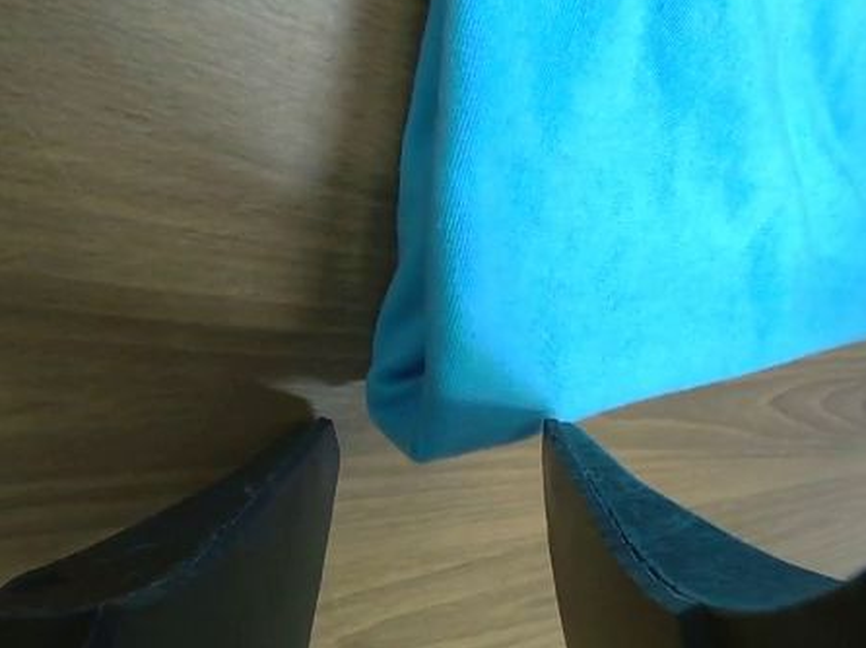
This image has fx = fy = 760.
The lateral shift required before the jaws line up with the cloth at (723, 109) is 5.7 centimetres to the right.
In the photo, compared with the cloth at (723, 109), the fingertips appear lower.
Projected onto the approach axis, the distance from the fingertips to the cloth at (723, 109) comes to 5.2 centimetres.
